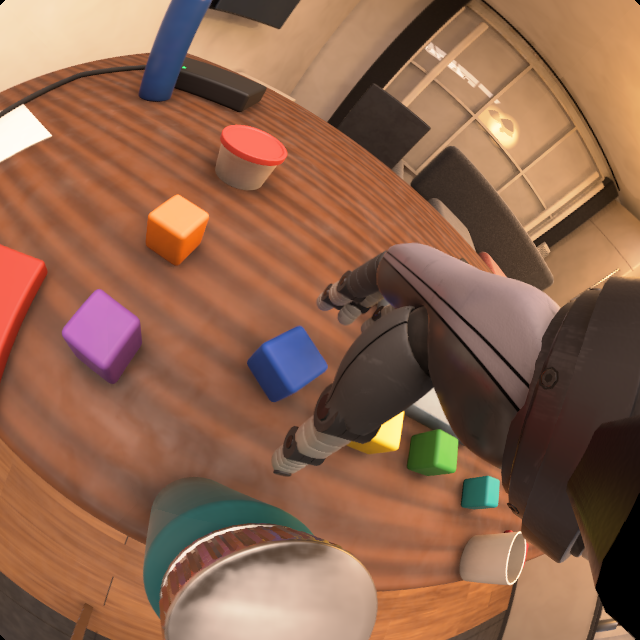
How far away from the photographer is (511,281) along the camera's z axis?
5.7 cm

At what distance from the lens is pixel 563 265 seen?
100.86 inches

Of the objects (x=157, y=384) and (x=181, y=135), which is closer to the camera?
(x=157, y=384)

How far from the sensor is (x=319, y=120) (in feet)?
2.17

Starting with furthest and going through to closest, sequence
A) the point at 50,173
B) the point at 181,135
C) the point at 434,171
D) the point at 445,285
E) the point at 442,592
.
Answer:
the point at 434,171
the point at 442,592
the point at 181,135
the point at 50,173
the point at 445,285

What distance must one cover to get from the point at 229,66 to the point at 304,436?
92.05 inches

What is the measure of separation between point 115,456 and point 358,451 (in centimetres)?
21.3

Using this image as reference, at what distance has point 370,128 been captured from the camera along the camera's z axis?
1.22 metres

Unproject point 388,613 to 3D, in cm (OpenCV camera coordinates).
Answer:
(32.0, 137.1, 69.3)

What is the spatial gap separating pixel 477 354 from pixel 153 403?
203 mm

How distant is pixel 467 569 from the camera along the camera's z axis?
0.688ft

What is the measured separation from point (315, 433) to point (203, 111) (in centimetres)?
57.1

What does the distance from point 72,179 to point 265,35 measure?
2.29 metres

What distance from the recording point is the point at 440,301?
0.223 feet

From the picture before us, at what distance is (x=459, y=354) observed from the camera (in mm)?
55

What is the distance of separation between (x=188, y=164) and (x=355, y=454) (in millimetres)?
406

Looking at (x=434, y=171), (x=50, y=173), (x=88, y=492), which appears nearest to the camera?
(x=88, y=492)

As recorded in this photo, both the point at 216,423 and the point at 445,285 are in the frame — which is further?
the point at 216,423

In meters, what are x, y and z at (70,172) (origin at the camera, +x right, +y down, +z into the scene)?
(-0.296, -0.175, 0.188)

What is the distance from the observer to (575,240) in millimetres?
2464

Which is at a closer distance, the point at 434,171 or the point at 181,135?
the point at 181,135

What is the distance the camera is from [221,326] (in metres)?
0.23

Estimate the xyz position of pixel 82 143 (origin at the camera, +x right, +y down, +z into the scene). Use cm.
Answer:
(-32.2, -24.0, 20.8)
